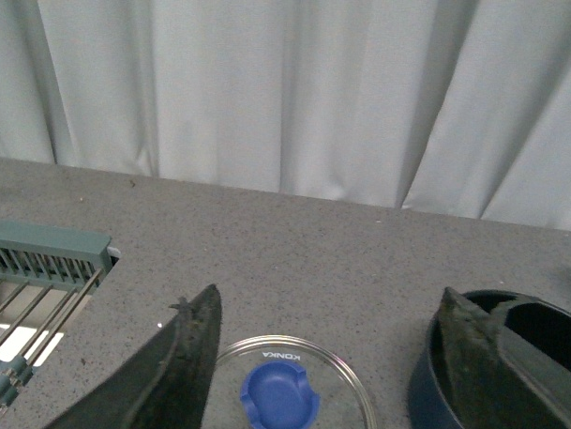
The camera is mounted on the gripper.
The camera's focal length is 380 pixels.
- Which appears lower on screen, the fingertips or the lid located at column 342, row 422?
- The lid located at column 342, row 422.
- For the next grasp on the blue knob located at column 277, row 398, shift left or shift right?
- Left.
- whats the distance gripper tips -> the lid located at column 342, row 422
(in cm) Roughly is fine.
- 26 cm.
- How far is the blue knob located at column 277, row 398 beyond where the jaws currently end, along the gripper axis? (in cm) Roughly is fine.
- 11 cm.
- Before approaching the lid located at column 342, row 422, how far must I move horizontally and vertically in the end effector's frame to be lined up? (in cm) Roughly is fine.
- Right by 3 cm; down by 24 cm.
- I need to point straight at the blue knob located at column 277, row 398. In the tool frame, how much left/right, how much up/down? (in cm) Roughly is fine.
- Left by 2 cm; down by 19 cm.
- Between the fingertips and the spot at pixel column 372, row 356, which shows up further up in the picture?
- The fingertips.
